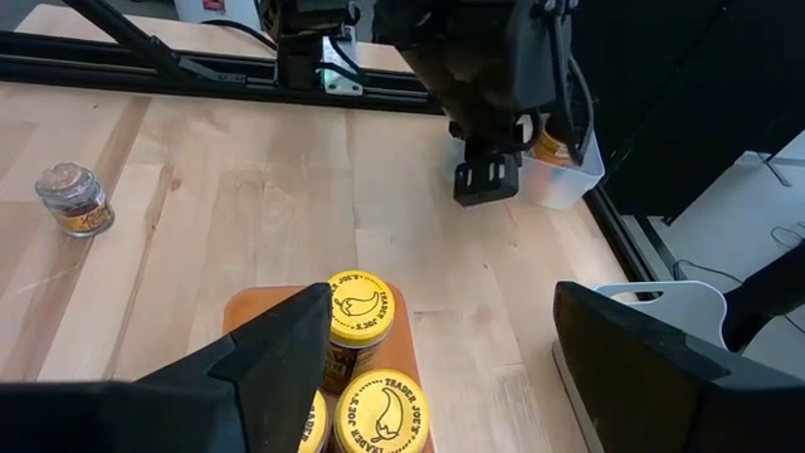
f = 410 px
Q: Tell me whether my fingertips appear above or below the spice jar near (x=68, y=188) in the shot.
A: The fingertips appear below the spice jar near (x=68, y=188) in the shot.
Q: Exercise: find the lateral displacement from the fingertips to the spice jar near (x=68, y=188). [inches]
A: Around 11.1 inches to the left.
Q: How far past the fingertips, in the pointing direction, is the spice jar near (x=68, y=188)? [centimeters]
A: About 22.0 centimeters, forward only.
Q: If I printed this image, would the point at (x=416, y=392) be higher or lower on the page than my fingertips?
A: The point at (x=416, y=392) is lower in the image.
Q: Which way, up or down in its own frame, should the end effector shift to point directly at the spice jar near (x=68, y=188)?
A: Shift down.
